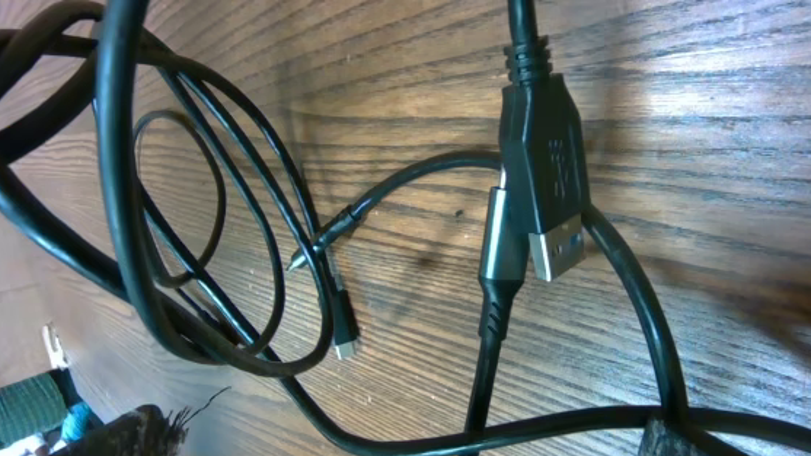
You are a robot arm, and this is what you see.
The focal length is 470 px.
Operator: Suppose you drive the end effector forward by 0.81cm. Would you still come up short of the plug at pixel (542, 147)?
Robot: Yes
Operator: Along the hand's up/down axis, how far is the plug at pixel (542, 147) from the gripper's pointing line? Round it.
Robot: 5cm up
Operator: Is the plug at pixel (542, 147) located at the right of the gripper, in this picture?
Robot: Yes
